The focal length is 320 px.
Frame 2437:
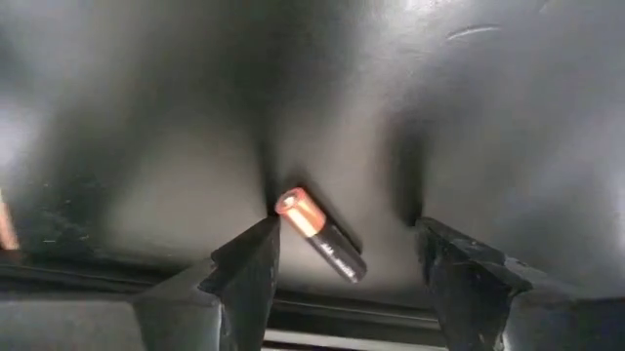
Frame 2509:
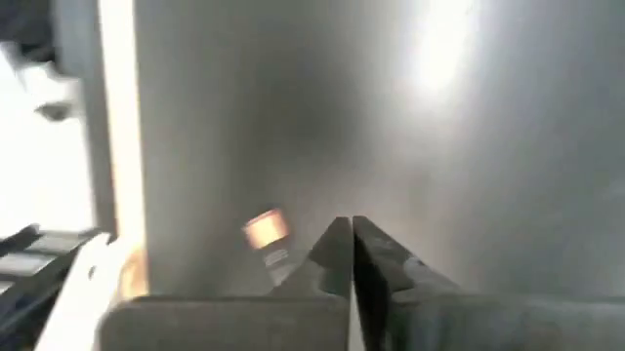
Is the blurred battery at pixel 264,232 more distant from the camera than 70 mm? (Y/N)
Y
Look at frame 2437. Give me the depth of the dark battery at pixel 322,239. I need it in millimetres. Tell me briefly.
It's 103 mm away.
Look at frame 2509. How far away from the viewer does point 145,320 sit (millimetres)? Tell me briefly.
Its depth is about 34 mm.
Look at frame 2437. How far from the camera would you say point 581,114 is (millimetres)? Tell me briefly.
The depth is 95 mm.
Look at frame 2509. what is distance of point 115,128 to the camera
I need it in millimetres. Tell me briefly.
Depth: 154 mm.
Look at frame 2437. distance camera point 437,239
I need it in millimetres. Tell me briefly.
Somewhere near 86 mm.
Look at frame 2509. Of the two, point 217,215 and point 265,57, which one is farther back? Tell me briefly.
Point 217,215 lies farther out.
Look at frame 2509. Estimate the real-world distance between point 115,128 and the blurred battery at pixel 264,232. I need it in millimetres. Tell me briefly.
roughly 90 mm
